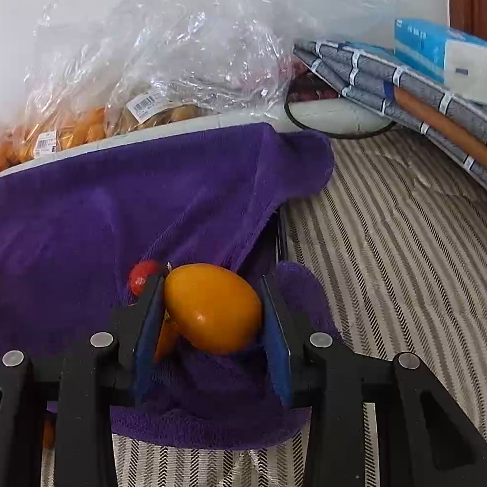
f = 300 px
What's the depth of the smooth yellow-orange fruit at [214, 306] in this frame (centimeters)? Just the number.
10
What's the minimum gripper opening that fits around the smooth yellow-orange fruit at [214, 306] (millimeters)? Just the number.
35
